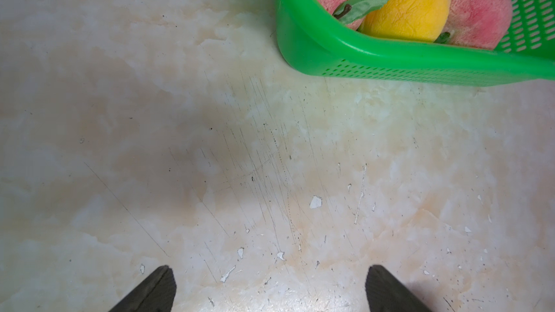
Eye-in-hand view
[request] How far must you still advance to be level with the green basket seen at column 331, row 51?
A) 139 mm
B) 70 mm
[reply] B) 70 mm
[request] What planar nudge makes the fingers point straight at the green basket?
A) right 35 mm; up 82 mm
B) right 35 mm; down 82 mm
C) left 35 mm; down 82 mm
D) left 35 mm; up 82 mm
[reply] A) right 35 mm; up 82 mm
[request] Move the jaws to point at the peach seen at column 479, row 17: how far each way?
A) right 191 mm; up 104 mm
B) left 191 mm; down 104 mm
C) left 191 mm; up 104 mm
D) right 191 mm; down 104 mm
[reply] A) right 191 mm; up 104 mm
[request] Along the gripper's axis, how far is the peach seen at column 479, row 17 ahead of the jaws?
A) 165 mm
B) 38 mm
C) 101 mm
D) 62 mm
[reply] A) 165 mm
